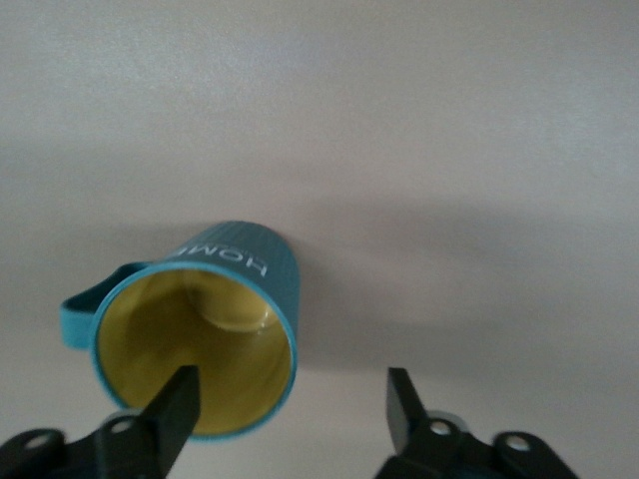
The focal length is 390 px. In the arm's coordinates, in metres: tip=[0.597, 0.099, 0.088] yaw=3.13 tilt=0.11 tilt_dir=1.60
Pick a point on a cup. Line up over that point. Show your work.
Cup: pixel (212, 306)
Going straight down, the gripper lands at: (296, 376)
Gap right in the image: about -0.059 m
Gap up in the image: about -0.002 m
Image right, in the arm's axes = (cos(yaw), sin(yaw)) = (cos(3.13), sin(3.13)) = (-1.000, 0.012)
Image up, in the arm's axes = (-sin(yaw), cos(yaw)) = (-0.012, -1.000)
Move = gap right * image right + gap up * image up = -0.059 * (-1.000, 0.012) + (-0.002) * (-0.012, -1.000) = (0.059, 0.001) m
Target = tip + move = (0.597, 0.099) + (0.059, 0.001) = (0.656, 0.100) m
Length of the move = sqrt(0.059^2 + 0.001^2) = 0.059 m
Lined up to begin with (within 0.02 m)? 0.059 >= 0.02, so no
